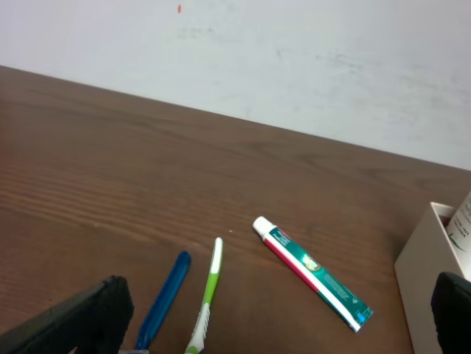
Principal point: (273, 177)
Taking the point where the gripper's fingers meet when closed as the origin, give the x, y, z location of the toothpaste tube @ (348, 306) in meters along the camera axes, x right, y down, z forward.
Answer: 0.068, 0.082, 0.191
